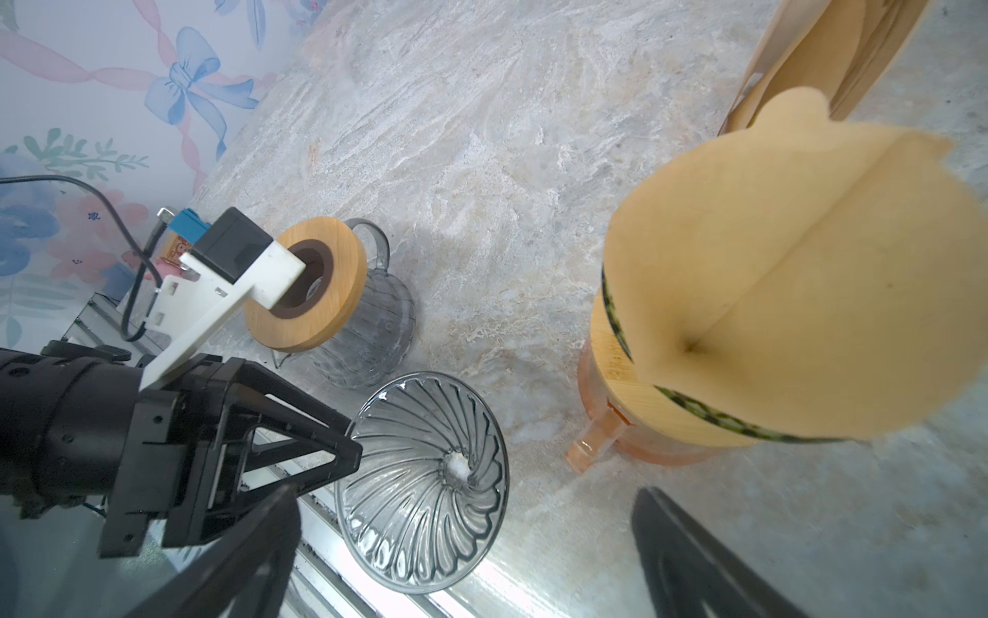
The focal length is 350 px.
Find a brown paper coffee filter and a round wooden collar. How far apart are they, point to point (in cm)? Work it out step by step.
Brown paper coffee filter: at (797, 252), depth ~ 12.9 cm
Round wooden collar: at (314, 310), depth ~ 23.9 cm
Difference in the image plane ~ 23.1 cm
Depth difference = 23.9 - 12.9 = 11.0 cm
Straight-line distance = sqrt(difference in the image plane**2 + depth difference**2) = sqrt(23.1**2 + 11.0**2) = 25.6 cm
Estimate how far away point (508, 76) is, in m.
0.420
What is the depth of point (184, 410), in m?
0.164
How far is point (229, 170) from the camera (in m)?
0.544
